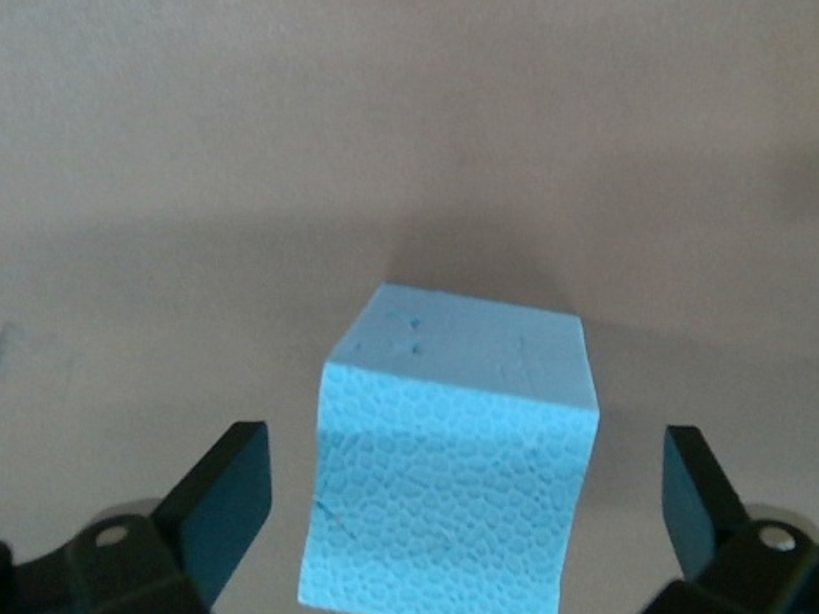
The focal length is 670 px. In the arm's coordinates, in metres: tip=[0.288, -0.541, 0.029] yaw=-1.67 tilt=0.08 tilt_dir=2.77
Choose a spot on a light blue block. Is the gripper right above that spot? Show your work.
Light blue block: at (458, 409)
Where the gripper would land: (466, 463)
Gap right in the picture ≈ 0.001 m
Gap up in the picture ≈ 0.027 m
Picture right, in the arm's axes = (cos(yaw), sin(yaw)) = (cos(-1.67), sin(-1.67)) = (-0.099, -0.995)
Picture up, in the arm's axes = (-sin(yaw), cos(yaw)) = (0.995, -0.099)
Move = gap right · picture right + gap up · picture up = 0.001 · (-0.099, -0.995) + 0.027 · (0.995, -0.099) = (0.027, -0.004) m
New position = tip + move = (0.288, -0.541) + (0.027, -0.004) = (0.315, -0.545) m
Length of the move = √(0.027² + (-0.004)²) = 0.027 m
Lined up (within 0.02 m)? 0.027 ≥ 0.02, so no
